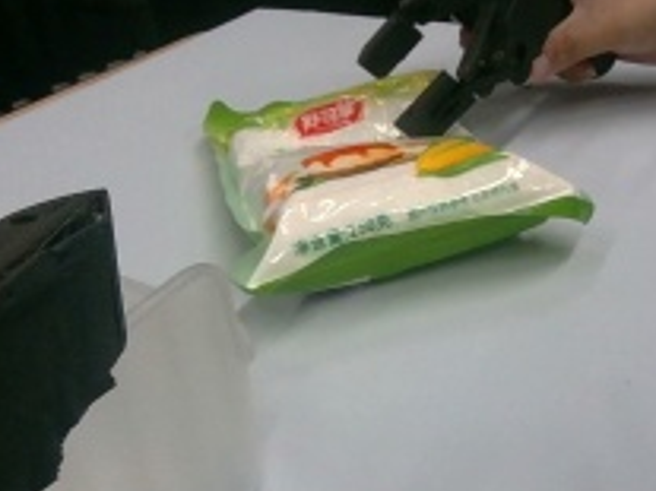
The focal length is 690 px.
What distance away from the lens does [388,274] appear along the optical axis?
27.8 cm

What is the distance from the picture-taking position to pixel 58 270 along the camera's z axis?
0.077 metres

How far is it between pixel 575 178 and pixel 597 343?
0.122m

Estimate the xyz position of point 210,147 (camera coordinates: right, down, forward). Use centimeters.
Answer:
(-7.0, -6.0, 42.5)

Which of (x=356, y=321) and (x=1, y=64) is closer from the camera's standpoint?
(x=356, y=321)

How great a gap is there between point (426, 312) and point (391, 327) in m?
0.016

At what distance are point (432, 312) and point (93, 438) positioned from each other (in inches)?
6.14

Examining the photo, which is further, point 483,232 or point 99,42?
point 99,42

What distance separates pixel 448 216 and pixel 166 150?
0.223 m

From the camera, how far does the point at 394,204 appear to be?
268 millimetres

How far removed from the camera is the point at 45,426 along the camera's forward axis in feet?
0.254

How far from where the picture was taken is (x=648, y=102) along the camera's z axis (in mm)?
403

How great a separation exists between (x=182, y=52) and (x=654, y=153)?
410 millimetres

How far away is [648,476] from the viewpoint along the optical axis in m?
0.195

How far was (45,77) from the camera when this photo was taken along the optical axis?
2.520 m

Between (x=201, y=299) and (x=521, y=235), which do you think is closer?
(x=201, y=299)

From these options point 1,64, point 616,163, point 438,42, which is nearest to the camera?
point 616,163

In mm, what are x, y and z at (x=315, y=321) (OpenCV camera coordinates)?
(-4, 29, 274)

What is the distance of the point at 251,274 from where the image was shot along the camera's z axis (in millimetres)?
262

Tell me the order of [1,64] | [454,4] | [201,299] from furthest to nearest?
1. [1,64]
2. [454,4]
3. [201,299]

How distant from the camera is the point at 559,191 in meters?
0.269

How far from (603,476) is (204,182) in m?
0.262

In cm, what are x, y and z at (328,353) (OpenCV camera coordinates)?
(0.1, 3.9, 25.8)
